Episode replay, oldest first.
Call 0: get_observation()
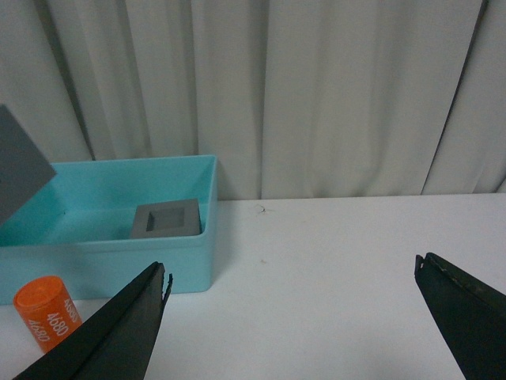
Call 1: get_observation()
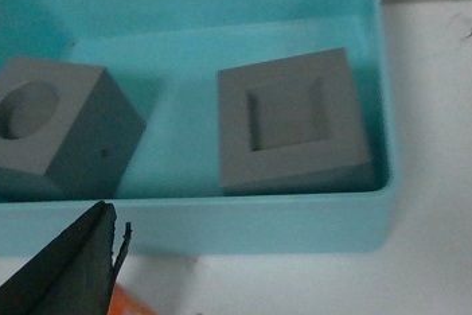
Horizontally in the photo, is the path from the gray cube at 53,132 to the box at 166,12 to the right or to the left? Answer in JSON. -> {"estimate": "right"}
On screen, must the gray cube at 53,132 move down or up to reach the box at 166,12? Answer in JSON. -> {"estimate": "up"}
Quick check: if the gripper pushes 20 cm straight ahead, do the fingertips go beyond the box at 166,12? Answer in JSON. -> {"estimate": false}
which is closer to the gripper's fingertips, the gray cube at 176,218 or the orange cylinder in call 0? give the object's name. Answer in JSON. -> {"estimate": "orange cylinder"}
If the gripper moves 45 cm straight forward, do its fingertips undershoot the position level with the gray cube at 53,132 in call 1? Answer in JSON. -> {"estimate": false}
